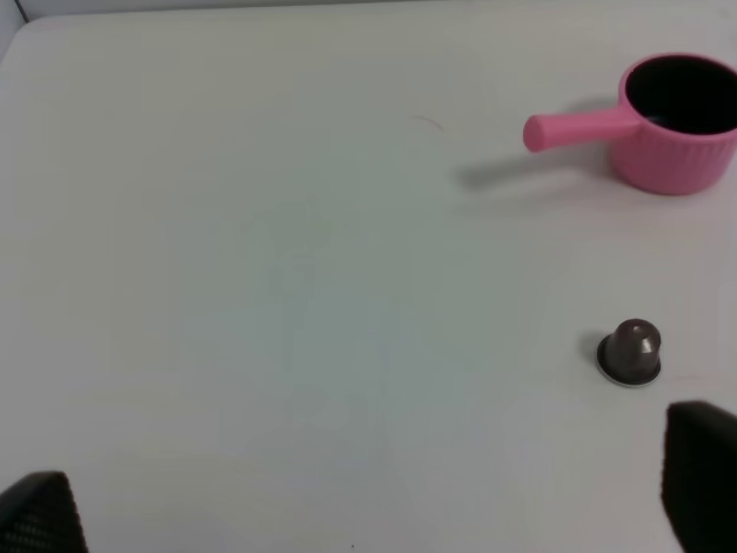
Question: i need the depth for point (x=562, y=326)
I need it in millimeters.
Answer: roughly 444 mm

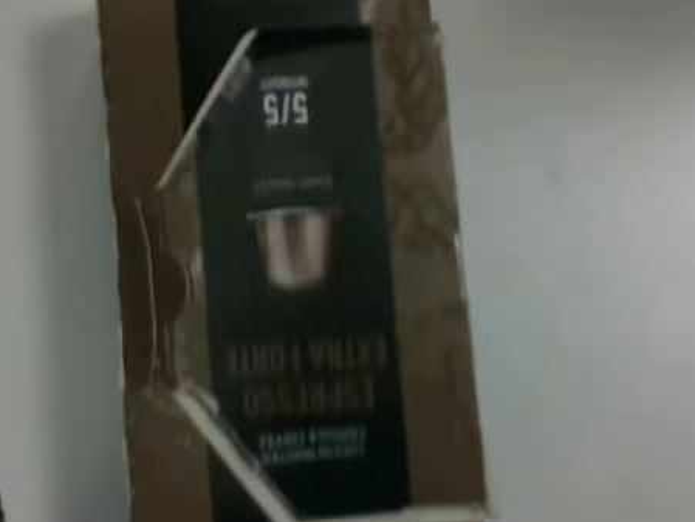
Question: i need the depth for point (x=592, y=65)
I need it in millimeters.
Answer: roughly 242 mm

